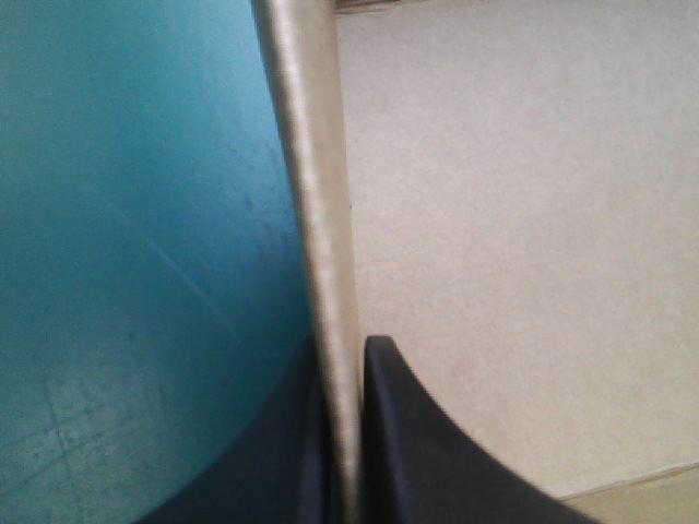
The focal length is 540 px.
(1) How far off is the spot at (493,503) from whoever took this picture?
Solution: Approx. 0.061 m.
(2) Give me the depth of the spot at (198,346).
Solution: Approx. 0.247 m.
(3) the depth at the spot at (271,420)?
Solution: Approx. 0.084 m.
